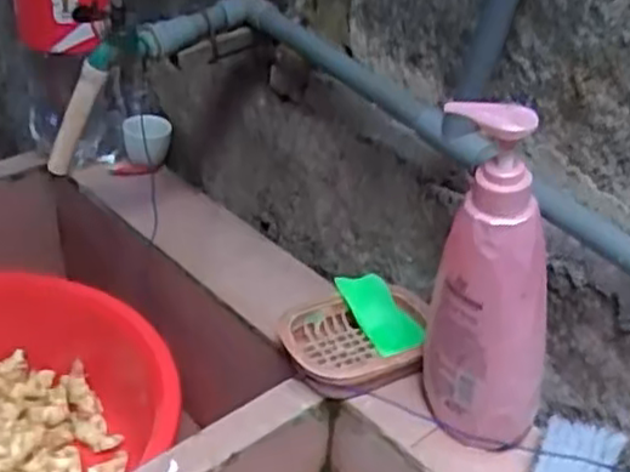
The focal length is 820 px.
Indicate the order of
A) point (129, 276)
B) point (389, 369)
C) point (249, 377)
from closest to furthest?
1. point (389, 369)
2. point (249, 377)
3. point (129, 276)

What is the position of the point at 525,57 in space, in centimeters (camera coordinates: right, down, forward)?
(15.2, -12.9, 60.1)

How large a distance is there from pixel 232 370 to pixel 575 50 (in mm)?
435

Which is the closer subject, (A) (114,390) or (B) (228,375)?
(B) (228,375)

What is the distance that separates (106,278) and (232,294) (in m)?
0.199

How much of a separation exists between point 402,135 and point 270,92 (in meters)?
0.184

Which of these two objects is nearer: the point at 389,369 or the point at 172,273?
the point at 389,369

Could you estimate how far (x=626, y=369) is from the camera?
0.594m

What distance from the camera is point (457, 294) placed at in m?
0.562

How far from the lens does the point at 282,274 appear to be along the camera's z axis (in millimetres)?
770

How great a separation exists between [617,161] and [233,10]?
399 mm

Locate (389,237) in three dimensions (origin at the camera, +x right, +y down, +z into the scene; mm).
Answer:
(67, 1, 741)

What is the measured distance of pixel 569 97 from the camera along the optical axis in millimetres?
580

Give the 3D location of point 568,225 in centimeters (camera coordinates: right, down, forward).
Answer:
(16.8, -0.7, 54.3)

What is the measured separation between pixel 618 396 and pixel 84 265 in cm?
58.6

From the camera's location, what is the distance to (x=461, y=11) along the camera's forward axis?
2.072ft

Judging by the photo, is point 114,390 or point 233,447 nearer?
point 233,447

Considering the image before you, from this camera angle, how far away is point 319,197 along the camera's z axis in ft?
2.672

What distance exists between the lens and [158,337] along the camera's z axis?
89.3cm

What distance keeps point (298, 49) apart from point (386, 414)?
13.76 inches

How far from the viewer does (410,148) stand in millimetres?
705

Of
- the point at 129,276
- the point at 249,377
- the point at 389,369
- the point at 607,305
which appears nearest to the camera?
the point at 607,305

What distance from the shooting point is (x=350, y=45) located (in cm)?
73.6
